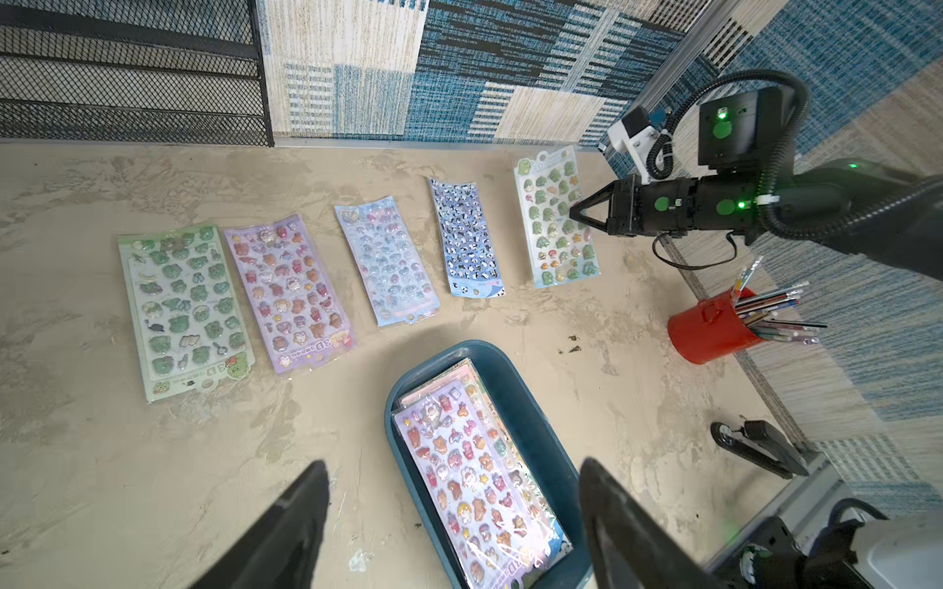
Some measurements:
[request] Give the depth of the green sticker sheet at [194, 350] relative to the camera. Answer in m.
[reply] Somewhere near 0.350 m.
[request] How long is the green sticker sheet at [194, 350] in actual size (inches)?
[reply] My estimate is 7.5 in.
